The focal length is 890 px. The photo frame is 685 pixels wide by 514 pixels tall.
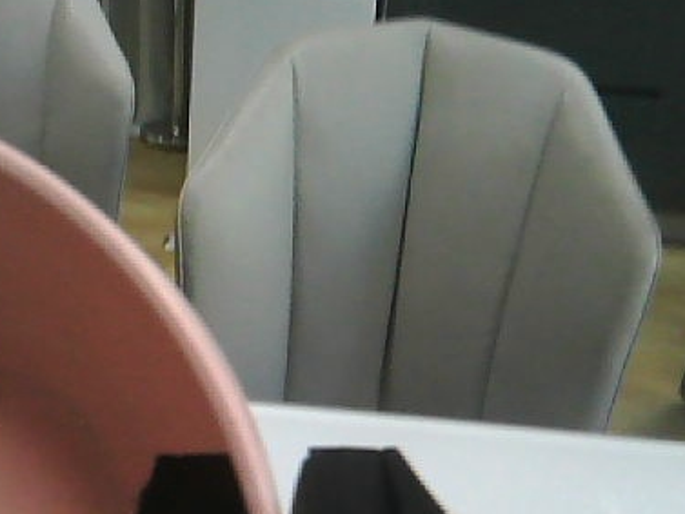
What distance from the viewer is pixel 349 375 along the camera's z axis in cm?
104.3

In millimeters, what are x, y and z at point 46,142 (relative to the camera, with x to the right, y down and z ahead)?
(-459, -178, 1358)

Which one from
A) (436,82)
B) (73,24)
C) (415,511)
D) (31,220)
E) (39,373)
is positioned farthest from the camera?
(73,24)

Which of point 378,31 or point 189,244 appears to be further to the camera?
point 378,31

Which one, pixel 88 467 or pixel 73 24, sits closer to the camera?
pixel 88 467

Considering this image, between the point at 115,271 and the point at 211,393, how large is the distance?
32mm

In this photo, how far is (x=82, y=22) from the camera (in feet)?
4.34

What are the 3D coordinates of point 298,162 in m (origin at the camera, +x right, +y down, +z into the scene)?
(-0.048, -0.103, 0.977)

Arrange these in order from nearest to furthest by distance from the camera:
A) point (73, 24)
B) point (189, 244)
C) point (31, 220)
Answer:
point (31, 220) < point (189, 244) < point (73, 24)

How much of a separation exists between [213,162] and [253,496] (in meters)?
0.84

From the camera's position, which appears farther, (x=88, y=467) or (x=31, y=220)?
(x=88, y=467)

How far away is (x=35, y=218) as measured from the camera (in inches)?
4.76

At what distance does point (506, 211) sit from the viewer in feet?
3.23

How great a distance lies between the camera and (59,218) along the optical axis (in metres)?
0.11

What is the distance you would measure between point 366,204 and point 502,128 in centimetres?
16.6

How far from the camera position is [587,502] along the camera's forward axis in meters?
0.52

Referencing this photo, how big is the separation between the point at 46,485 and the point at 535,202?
866 millimetres

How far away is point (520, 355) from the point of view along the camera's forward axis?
98.0cm

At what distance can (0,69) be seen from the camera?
4.413 feet

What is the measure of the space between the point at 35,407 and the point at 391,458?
0.07 meters

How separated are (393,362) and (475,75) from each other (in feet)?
1.09

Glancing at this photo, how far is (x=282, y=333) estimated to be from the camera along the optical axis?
100.0cm

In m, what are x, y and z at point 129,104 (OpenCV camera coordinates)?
(-0.315, -0.227, 1.309)
